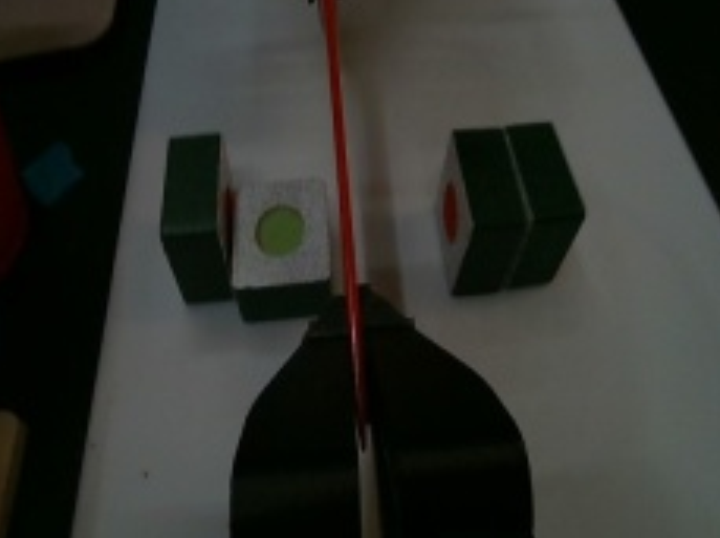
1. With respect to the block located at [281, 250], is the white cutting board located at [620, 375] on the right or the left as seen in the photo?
right
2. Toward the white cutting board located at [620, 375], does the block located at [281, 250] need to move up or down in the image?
down
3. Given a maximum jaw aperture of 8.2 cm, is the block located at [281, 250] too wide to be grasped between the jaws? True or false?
false
